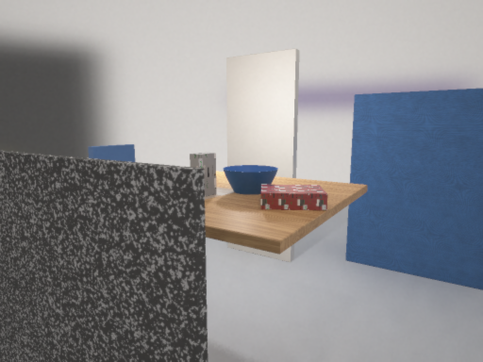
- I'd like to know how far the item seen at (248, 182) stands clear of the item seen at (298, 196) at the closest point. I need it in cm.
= 4.1
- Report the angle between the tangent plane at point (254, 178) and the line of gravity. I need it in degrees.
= 23
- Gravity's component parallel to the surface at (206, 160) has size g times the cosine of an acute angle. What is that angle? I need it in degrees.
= 0
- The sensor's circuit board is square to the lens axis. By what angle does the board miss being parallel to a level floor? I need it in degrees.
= 81
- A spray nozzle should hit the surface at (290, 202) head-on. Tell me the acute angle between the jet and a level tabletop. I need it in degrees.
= 0
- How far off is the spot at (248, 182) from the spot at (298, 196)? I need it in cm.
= 22.5
